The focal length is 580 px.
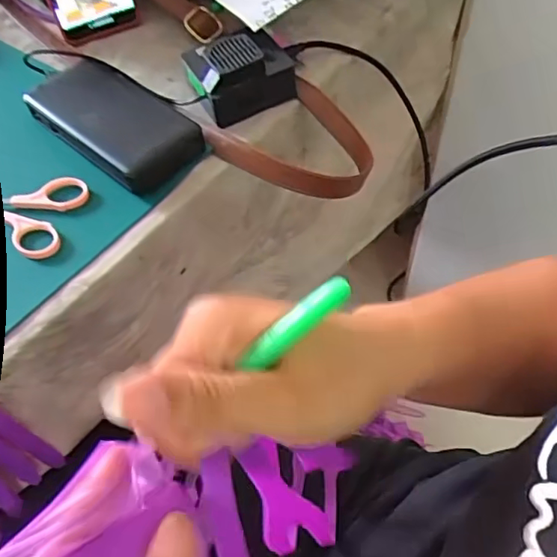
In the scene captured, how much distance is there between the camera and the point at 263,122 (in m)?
0.48

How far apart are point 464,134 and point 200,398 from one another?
2.164ft

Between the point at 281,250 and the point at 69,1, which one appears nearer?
the point at 69,1

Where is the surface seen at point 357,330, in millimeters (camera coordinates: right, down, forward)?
(31, 21, 230)

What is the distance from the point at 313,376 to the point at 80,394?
262 mm

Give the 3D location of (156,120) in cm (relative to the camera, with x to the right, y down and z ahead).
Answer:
(-9.4, -12.2, 45.3)

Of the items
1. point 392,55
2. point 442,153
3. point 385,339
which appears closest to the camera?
point 385,339

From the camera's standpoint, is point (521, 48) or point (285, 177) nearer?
point (285, 177)

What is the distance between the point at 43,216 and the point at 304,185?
19.4 centimetres

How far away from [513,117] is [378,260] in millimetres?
564

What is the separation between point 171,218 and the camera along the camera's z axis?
0.43 metres

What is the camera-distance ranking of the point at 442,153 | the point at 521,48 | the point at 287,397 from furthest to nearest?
the point at 442,153
the point at 521,48
the point at 287,397

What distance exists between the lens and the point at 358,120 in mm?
676

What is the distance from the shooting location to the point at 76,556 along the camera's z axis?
0.602ft

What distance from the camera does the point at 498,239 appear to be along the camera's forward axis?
94.5cm

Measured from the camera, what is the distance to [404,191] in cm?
101.6

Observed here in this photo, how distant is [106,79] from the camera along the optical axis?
48.3cm

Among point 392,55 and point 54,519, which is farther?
point 392,55

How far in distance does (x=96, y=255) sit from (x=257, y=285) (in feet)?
0.97

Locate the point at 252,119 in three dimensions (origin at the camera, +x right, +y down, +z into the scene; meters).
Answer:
(-0.021, -0.132, 0.482)

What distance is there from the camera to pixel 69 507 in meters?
0.19

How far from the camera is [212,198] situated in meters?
0.47

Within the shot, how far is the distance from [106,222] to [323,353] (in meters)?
0.27
